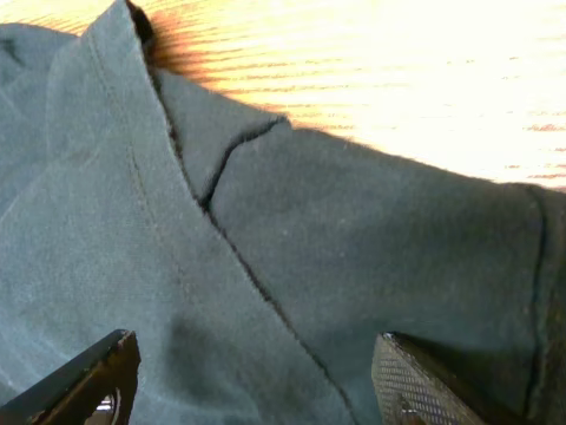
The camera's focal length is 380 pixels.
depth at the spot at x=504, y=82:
10.4 cm
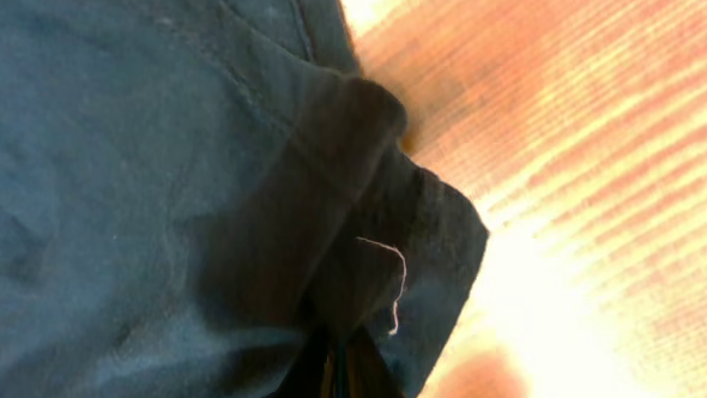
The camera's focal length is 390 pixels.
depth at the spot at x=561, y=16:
14.0 cm
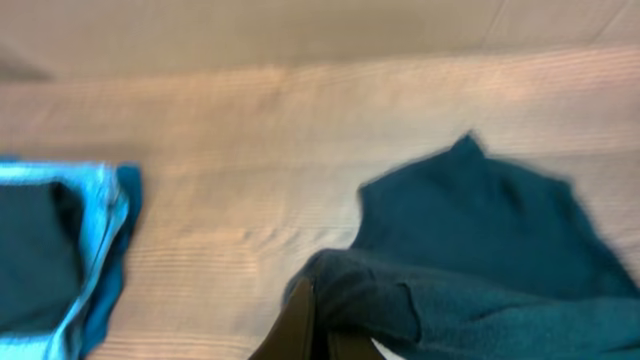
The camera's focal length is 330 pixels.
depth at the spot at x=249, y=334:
36.4 cm
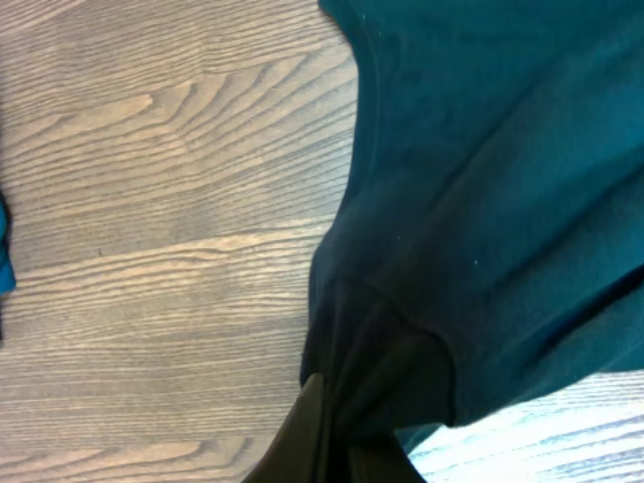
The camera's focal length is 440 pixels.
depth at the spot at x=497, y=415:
30.6 cm
